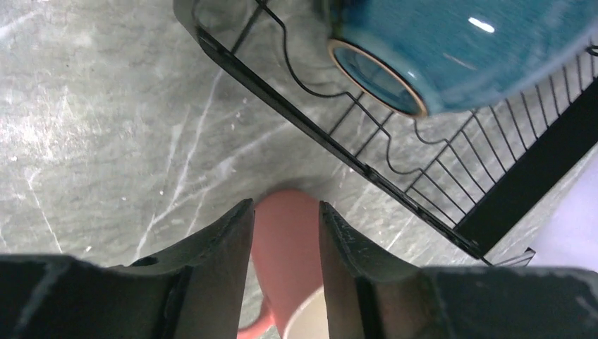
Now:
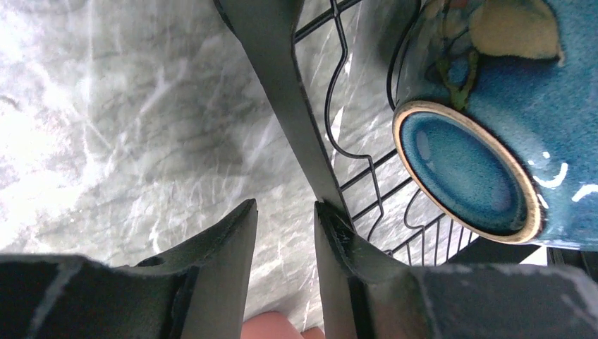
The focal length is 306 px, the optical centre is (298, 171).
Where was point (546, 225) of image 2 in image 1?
moved
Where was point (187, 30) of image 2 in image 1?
out of view
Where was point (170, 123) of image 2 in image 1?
out of view
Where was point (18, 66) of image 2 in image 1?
out of view
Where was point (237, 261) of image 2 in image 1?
on the gripper
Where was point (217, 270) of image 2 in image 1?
on the gripper
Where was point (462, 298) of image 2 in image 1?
on the gripper
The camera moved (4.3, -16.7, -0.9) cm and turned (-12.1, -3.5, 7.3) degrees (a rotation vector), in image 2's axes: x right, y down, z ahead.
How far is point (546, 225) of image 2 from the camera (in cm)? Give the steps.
Same point in image 1: it moved, so can't triangulate
Depth ≈ 10.1 cm
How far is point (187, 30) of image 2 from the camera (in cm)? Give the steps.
Same point in image 1: out of view, so can't triangulate
Depth ≈ 10.6 cm
